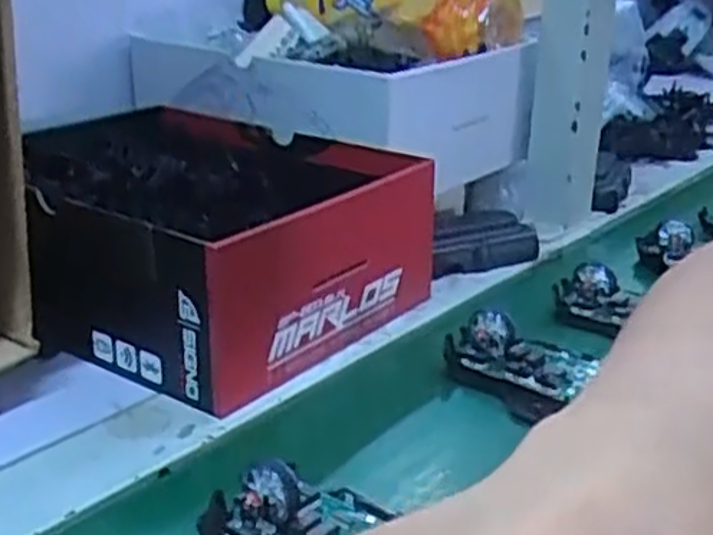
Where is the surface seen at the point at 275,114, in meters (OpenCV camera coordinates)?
(-0.053, -0.100, 0.633)

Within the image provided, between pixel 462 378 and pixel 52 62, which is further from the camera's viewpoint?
pixel 52 62

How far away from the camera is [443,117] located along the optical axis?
630mm

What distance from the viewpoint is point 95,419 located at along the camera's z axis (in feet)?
1.533

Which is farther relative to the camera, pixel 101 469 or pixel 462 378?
pixel 462 378

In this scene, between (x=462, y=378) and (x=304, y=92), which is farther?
(x=304, y=92)

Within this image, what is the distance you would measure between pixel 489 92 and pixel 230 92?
0.175m

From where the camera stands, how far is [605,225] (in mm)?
730

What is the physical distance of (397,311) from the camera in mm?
577

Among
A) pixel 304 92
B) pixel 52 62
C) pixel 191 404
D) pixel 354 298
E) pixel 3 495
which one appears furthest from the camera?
pixel 52 62

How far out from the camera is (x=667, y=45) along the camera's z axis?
4.037 ft

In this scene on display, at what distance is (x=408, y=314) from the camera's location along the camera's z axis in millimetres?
581

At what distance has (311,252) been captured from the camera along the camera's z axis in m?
0.508

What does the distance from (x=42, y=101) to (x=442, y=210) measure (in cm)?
31.1

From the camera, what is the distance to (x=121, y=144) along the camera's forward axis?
2.161ft

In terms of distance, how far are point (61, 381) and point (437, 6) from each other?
1.224 ft

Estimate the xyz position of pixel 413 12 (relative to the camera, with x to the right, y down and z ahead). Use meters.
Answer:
(0.042, -0.189, 0.715)

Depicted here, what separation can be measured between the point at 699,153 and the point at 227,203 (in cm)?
49.4

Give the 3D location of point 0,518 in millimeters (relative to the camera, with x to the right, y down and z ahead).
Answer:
(-143, 101, 391)

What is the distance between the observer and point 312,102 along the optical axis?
613 millimetres

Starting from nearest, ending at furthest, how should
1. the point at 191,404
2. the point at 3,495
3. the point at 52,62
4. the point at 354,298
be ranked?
1. the point at 3,495
2. the point at 191,404
3. the point at 354,298
4. the point at 52,62

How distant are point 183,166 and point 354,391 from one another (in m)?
0.233

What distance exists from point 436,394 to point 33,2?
1.523ft
